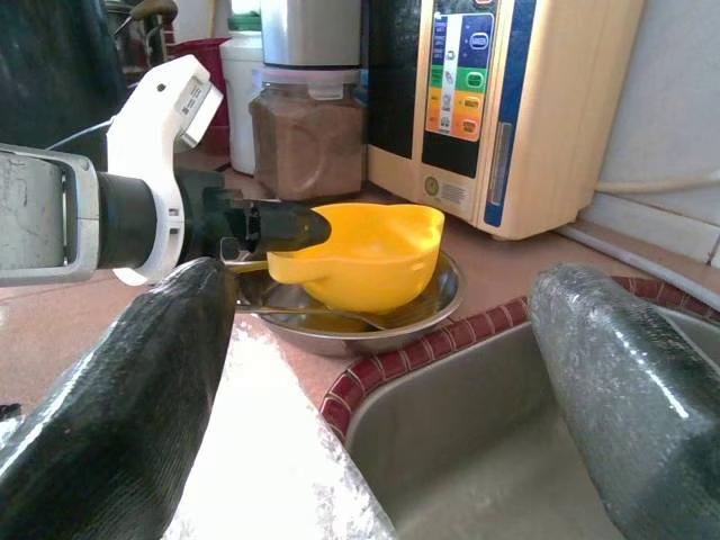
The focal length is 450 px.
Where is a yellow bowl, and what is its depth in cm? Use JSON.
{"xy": [394, 236], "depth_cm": 36.5}
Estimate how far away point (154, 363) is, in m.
0.06
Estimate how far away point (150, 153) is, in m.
0.23
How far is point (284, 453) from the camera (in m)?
0.17
